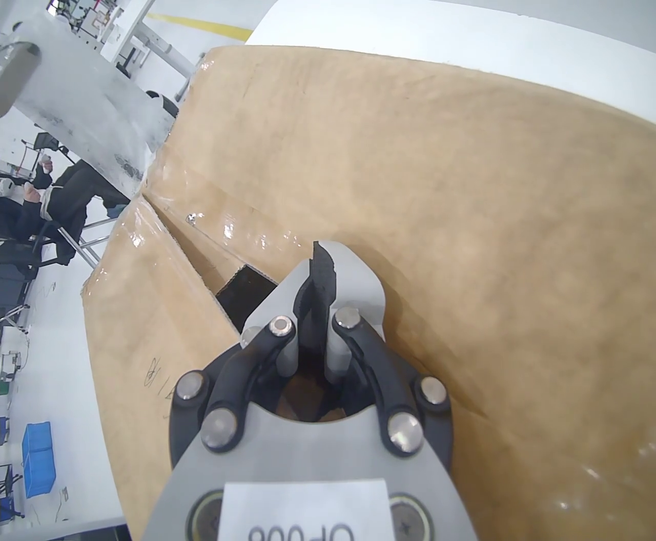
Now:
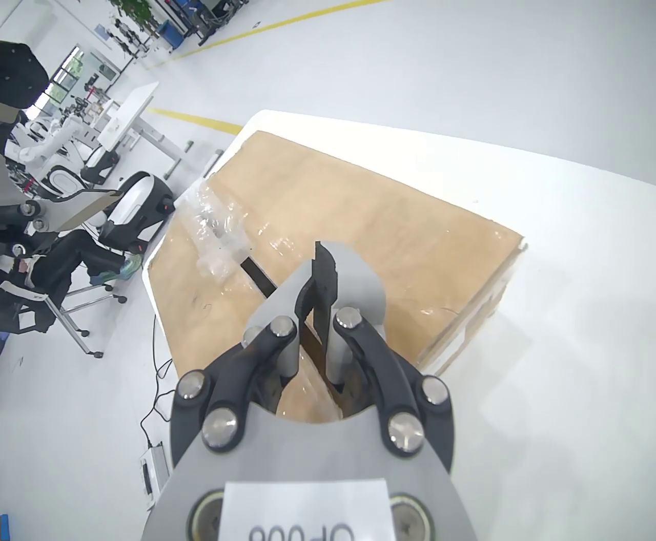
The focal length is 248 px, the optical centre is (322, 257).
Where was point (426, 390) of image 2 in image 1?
on the gripper
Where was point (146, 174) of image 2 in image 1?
[155, 94]
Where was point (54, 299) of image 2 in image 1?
[71, 233]
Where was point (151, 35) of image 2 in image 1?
out of view
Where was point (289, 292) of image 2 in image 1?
moved
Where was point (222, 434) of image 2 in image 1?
on the gripper
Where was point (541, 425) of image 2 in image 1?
out of view
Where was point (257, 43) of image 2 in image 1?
out of view
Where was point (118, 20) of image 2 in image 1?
out of view
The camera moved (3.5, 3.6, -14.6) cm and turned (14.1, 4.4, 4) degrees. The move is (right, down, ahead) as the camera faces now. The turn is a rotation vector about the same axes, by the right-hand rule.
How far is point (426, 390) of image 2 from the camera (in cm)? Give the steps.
Match in image 1: it moves with the camera, so can't triangulate
Estimated depth ~ 6.8 cm
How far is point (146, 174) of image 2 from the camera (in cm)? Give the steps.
Match in image 1: (155, 94)
Lens distortion: too large to triangulate
Estimated depth ~ 200.6 cm
